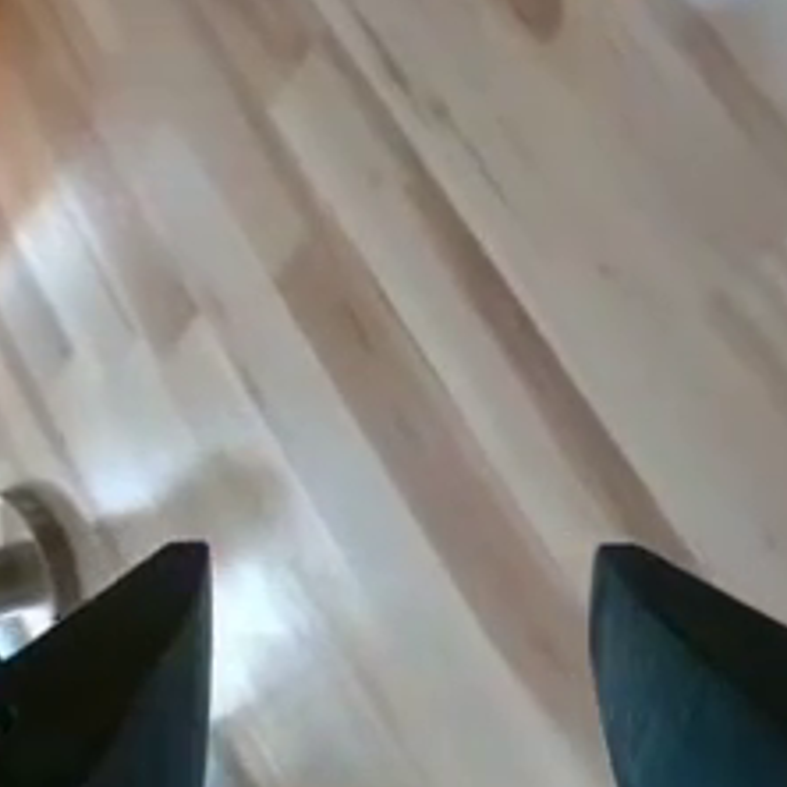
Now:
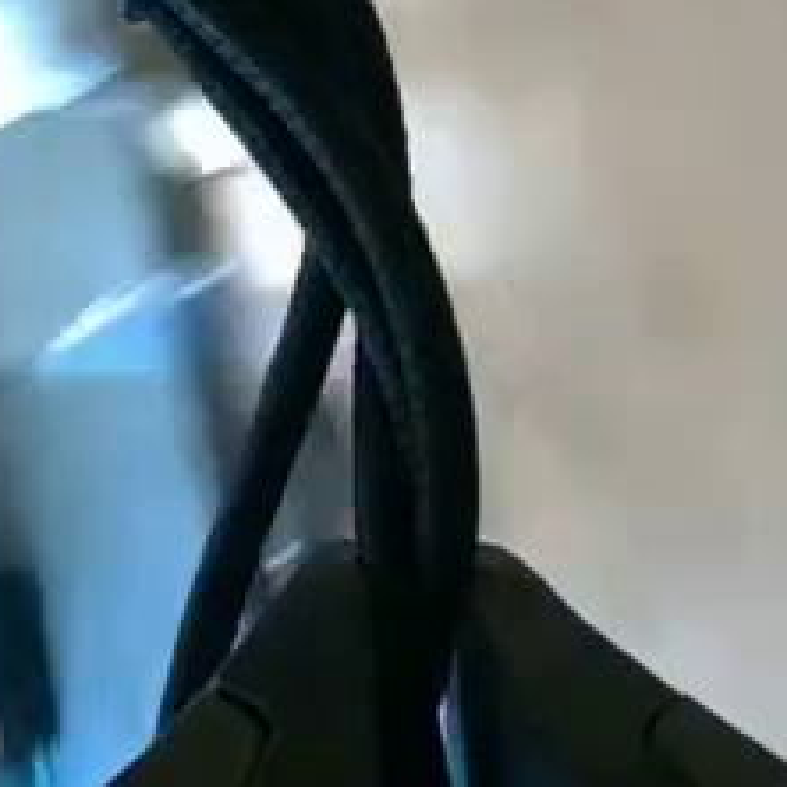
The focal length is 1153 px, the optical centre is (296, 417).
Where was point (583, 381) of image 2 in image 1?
[341, 780]
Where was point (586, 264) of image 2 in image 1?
[313, 687]
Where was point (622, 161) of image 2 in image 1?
[308, 605]
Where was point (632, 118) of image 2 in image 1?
[305, 572]
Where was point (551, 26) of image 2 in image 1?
[234, 517]
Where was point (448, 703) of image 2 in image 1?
on the gripper
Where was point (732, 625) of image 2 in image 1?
out of view
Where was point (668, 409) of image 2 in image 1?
out of view
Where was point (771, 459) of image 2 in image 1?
out of view
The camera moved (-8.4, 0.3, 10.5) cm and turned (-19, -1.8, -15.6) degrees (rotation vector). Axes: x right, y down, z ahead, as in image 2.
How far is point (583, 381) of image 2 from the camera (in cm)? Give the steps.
Match in image 1: (341, 780)
Lens distortion: small
Corrected for the turn = (341, 780) rotated by (19, 1.8, 15.6) degrees = (330, 394)
Disparity in x = 330 - 583 = -253 px
Pixels from centre = 330 - 296 = 34 px
Depth = (focal length * move right - pixels from centre * move ahead) / disparity = (1153 * (-8.4) - 34 * 10.5) / (-253) = (-9685.2 - 357) / (-253) = -10042.2 / (-253) = 39.7 cm
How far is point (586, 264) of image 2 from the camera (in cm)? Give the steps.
Match in image 1: (313, 687)
Lens distortion: small
Corrected for the turn = (313, 687) rotated by (19, 1.8, 15.6) degrees = (328, 304)
Disparity in x = 328 - 586 = -258 px
Pixels from centre = 328 - 296 = 32 px
Depth = (focal length * move right - pixels from centre * move ahead) / disparity = (1153 * (-8.4) - 32 * 10.5) / (-258) = (-9685.2 - 336) / (-258) = -10021.2 / (-258) = 38.8 cm
